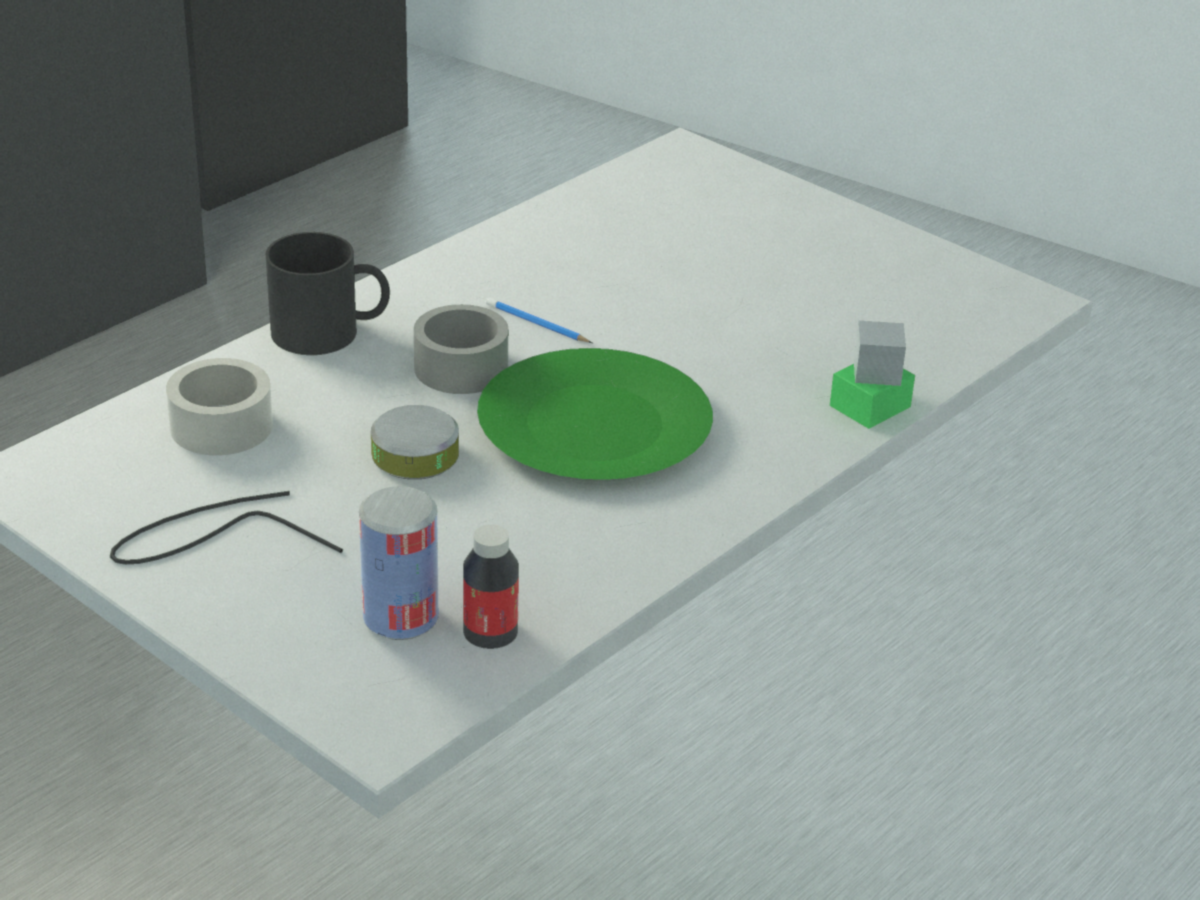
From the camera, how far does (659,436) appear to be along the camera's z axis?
6.791 ft

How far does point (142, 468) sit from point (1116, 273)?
2.742 m

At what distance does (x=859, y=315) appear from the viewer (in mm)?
2282

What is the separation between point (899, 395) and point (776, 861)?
100.1cm

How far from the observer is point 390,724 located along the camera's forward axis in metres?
1.721

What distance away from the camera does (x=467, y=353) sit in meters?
2.102

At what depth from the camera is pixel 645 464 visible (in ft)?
6.608

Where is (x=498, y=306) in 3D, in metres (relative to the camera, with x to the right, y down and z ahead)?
(-0.110, -0.155, 2.262)

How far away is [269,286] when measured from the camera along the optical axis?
2159mm

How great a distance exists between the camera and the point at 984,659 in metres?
3.260

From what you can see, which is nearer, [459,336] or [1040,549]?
[459,336]

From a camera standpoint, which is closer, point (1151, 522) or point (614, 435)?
point (614, 435)

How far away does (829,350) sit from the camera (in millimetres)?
2221

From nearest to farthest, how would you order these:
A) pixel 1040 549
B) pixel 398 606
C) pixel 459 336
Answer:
pixel 398 606, pixel 459 336, pixel 1040 549

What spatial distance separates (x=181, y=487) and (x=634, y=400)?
0.462 metres

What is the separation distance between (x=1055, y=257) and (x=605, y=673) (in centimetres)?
163.1

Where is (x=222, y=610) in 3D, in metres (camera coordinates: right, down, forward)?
(-0.331, 0.141, 1.833)
